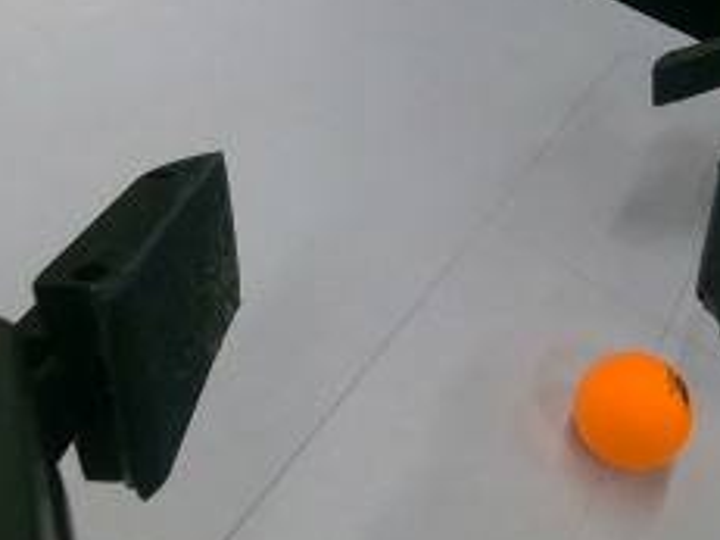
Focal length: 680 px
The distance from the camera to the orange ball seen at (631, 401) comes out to 223 mm.
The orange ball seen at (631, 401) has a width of 38 mm.
